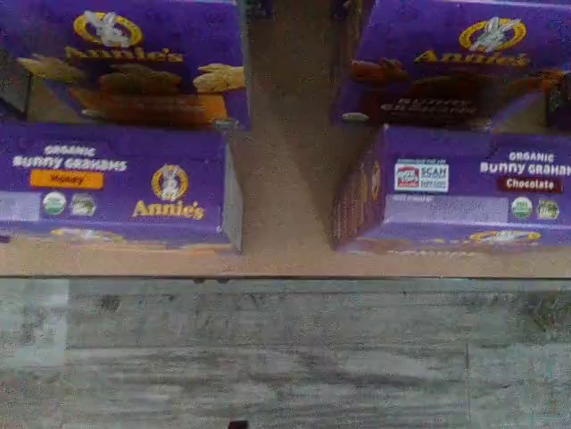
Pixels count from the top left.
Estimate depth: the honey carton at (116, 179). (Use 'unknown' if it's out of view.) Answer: That's 24.4 cm.
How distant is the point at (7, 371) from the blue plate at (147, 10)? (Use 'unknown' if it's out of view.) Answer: unknown
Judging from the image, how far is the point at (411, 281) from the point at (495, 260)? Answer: Estimated: 8.9 cm.
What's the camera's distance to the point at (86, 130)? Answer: 24.6 cm from the camera.
